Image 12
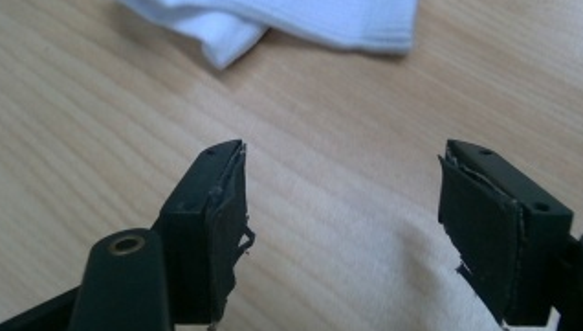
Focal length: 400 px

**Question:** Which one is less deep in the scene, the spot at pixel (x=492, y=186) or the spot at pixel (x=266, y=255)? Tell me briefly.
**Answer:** The spot at pixel (x=492, y=186), it seems.

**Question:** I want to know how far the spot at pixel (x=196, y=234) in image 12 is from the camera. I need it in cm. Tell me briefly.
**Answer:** It's 7.1 centimeters away.

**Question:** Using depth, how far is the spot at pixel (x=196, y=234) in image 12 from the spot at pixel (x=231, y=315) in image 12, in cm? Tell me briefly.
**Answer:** approx 7.0 centimeters

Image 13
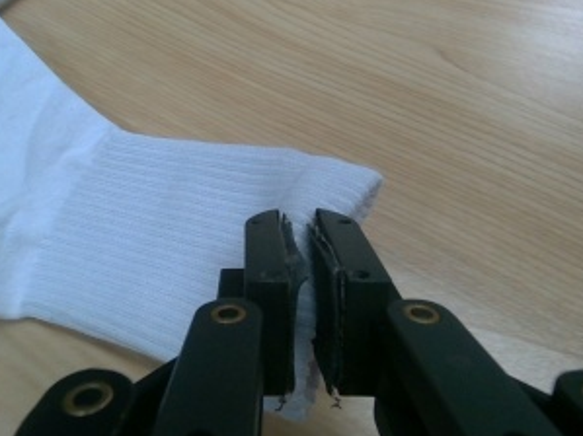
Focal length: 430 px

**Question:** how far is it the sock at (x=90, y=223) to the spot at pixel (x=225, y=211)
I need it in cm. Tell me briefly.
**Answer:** About 4.9 centimeters.

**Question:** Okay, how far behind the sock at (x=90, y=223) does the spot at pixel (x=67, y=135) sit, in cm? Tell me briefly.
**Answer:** 2.8 centimeters behind.

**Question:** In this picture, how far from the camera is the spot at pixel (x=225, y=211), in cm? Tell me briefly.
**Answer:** Estimated at 11.7 centimeters.

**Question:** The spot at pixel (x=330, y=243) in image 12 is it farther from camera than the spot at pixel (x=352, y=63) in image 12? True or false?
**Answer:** False

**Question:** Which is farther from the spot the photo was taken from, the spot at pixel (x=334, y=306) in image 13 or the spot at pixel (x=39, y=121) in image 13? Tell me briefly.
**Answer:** It would be the spot at pixel (x=39, y=121) in image 13.

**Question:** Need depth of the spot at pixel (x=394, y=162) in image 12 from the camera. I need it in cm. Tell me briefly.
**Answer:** Estimated at 14.5 centimeters.

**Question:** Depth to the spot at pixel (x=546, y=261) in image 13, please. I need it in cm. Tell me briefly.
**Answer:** About 13.8 centimeters from the camera.

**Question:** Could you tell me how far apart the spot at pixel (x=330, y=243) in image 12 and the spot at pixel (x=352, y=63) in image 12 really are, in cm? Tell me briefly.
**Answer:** They're about 7.6 centimeters apart.

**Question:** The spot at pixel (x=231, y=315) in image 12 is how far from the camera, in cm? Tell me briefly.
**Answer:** The camera is 13.2 centimeters from the spot at pixel (x=231, y=315) in image 12.

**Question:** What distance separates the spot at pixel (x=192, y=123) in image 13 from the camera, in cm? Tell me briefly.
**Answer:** It's roughly 16.9 centimeters from the lens.

